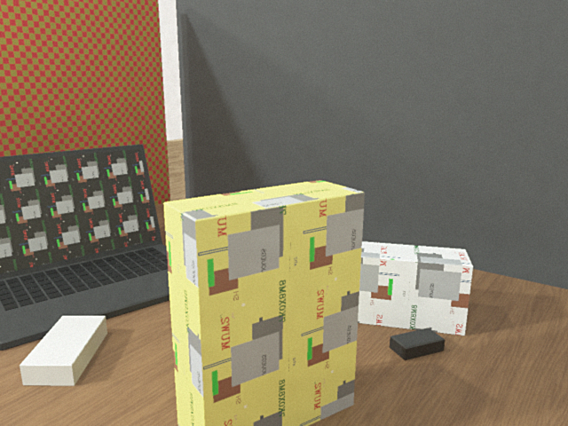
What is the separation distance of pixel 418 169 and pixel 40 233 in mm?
680

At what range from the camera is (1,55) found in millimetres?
839

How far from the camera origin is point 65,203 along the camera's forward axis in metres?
0.78

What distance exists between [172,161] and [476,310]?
210.0 centimetres

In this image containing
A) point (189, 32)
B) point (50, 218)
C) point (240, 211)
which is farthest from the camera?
point (189, 32)

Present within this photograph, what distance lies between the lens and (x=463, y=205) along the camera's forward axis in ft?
2.88

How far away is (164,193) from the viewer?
3.985 ft

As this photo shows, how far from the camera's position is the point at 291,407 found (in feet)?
1.36

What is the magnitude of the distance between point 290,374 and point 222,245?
0.467 ft

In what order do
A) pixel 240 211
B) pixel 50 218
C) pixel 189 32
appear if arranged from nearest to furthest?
pixel 240 211
pixel 50 218
pixel 189 32

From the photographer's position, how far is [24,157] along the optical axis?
2.435ft

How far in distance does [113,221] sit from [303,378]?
0.53 meters

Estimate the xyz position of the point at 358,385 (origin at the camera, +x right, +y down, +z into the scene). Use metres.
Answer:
(0.077, 0.178, 0.494)

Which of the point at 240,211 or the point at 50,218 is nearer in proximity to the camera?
the point at 240,211

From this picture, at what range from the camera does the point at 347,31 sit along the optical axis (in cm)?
93.0

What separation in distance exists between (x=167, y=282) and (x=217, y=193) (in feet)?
1.80

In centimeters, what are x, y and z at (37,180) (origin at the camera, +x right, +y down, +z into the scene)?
(-40.4, -5.3, 75.1)

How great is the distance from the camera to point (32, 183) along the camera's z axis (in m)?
0.75

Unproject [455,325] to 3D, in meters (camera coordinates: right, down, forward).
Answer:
(0.210, 0.138, 0.593)

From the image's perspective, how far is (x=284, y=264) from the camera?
0.38m

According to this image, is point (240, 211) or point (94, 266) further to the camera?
point (94, 266)

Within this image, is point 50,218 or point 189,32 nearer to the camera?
point 50,218

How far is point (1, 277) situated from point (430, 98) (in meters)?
0.78
